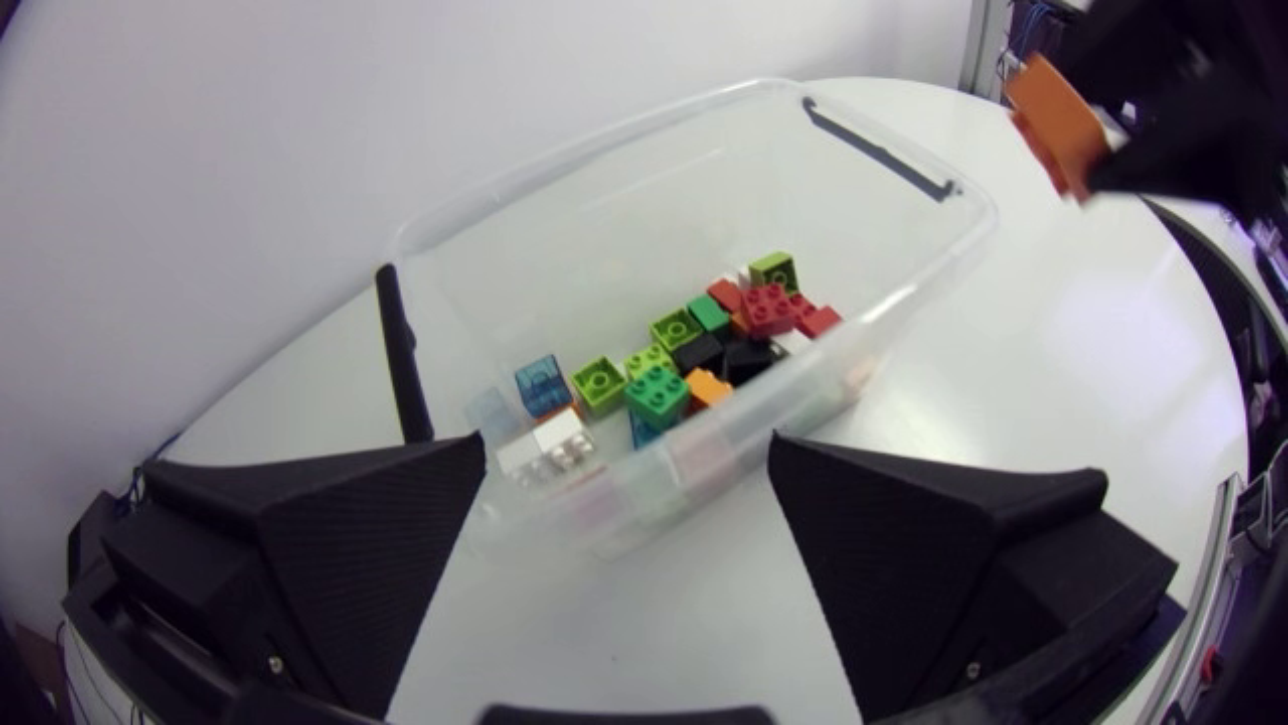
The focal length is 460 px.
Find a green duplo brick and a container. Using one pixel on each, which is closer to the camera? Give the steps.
Green duplo brick: pixel (596, 381), depth ≈ 33.0 cm
Container: pixel (548, 262), depth ≈ 27.9 cm
Depths: 27.9 < 33.0
Answer: container
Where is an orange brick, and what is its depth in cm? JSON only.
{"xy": [699, 381], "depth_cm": 30.2}
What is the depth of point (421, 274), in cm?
23.0
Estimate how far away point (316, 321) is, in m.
0.473
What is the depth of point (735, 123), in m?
0.278
